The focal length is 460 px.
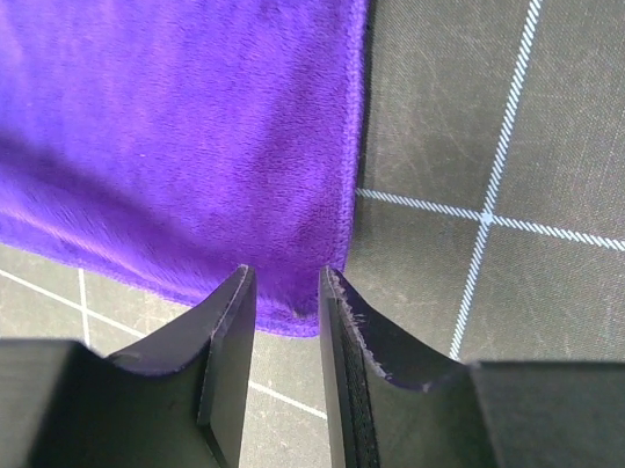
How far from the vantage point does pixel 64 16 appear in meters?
0.214

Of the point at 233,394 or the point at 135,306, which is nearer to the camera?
the point at 233,394

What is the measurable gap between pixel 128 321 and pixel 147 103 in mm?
128

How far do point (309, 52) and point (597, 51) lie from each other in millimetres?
90

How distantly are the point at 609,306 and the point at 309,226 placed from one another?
10.4cm

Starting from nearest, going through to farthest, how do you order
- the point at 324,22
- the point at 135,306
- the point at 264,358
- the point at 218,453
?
the point at 218,453
the point at 324,22
the point at 264,358
the point at 135,306

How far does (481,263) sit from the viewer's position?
0.160 m

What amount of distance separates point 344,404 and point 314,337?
0.116 metres

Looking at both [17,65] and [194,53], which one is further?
[17,65]

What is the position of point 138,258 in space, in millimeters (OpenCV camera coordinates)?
(-80, 11, 205)

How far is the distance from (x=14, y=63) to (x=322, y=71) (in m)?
0.187

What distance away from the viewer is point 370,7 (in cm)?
15.3

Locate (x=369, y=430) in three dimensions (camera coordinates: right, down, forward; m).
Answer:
(0.008, 0.026, 0.061)

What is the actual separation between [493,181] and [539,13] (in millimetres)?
51

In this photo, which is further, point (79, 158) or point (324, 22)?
point (79, 158)

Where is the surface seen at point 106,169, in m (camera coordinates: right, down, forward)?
(-0.103, -0.032, 0.220)

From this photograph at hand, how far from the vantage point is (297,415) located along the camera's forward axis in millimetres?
219

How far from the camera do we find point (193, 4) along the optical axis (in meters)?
0.180

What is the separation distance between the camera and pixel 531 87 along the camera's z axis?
0.139 meters

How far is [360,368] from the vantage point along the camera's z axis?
7.3 cm

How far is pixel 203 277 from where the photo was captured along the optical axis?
19.6 centimetres

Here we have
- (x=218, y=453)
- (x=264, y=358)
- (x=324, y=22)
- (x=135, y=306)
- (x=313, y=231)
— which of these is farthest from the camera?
(x=135, y=306)

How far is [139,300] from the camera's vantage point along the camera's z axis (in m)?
0.249
